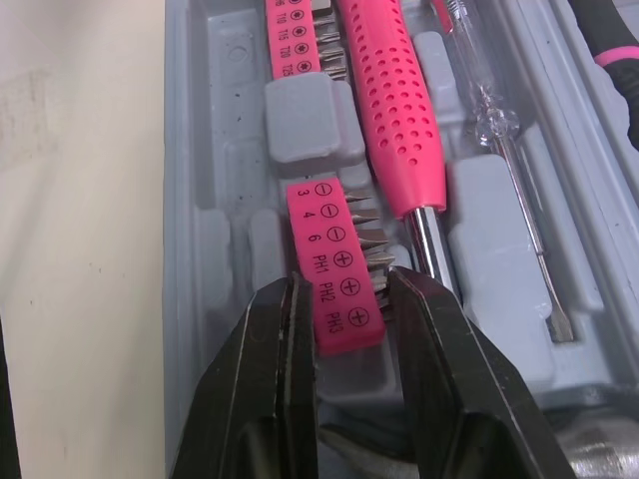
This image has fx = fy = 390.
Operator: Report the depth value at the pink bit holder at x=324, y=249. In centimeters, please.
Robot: 10.1 centimeters
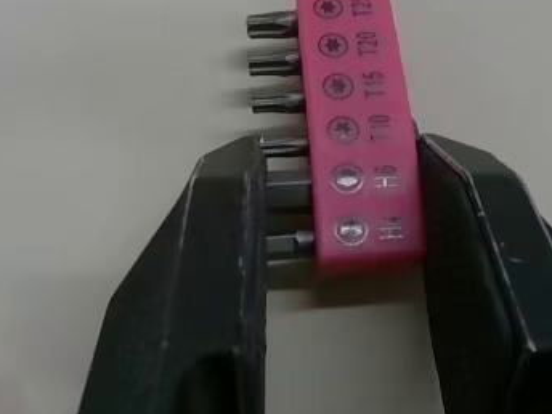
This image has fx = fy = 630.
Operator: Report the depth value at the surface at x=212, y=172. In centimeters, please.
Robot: 7.7 centimeters
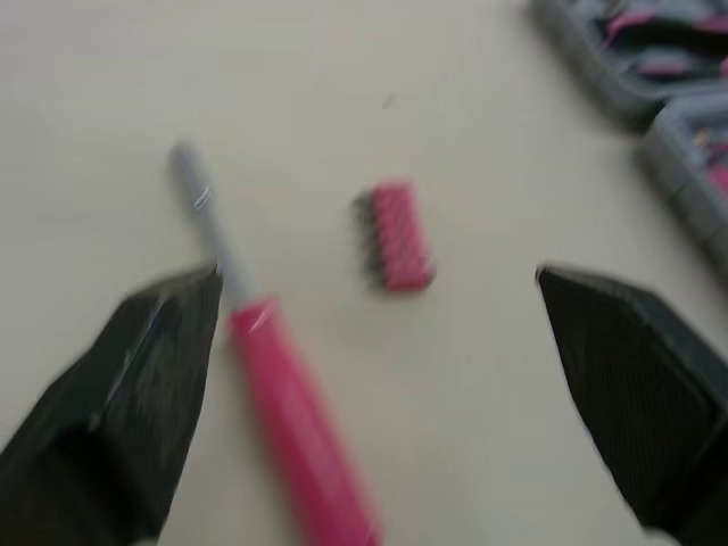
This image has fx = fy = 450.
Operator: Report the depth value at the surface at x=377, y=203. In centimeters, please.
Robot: 19.9 centimeters
